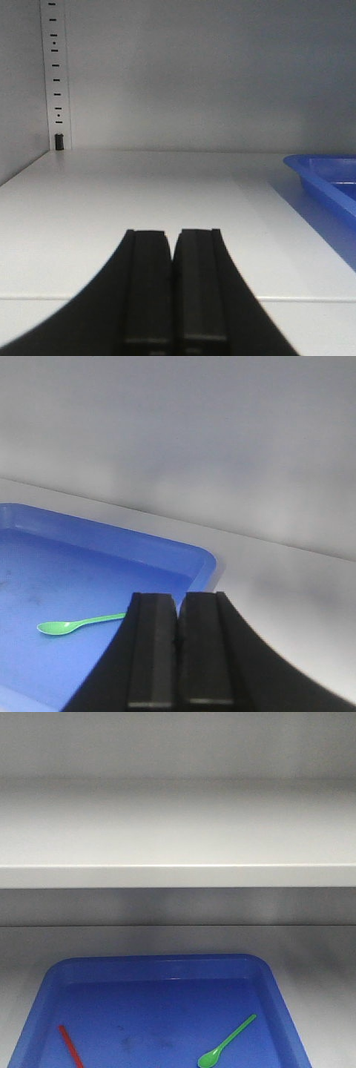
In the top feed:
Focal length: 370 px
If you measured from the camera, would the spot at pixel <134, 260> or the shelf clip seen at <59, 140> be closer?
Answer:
The spot at pixel <134, 260> is closest.
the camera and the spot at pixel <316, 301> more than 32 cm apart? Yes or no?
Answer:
No
